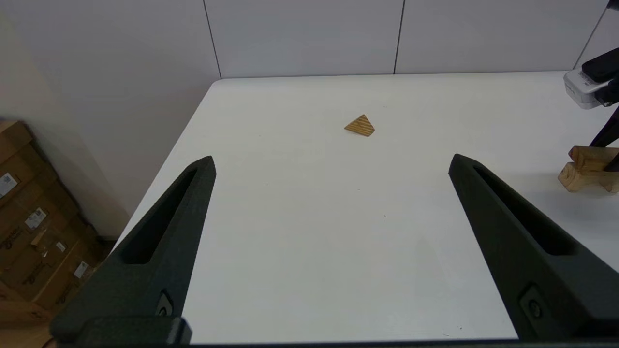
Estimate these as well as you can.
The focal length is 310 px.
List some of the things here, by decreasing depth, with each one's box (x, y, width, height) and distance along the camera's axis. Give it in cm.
- brown cardboard box: [0, 242, 99, 79], 112.9 cm
- brown cardboard box: [0, 181, 77, 89], 100.5 cm
- brown cardboard box: [0, 230, 73, 71], 94.4 cm
- brown cardboard box: [0, 164, 57, 71], 90.4 cm
- brown cardboard box: [0, 145, 44, 62], 88.5 cm
- brown cardboard box: [0, 120, 32, 43], 85.7 cm

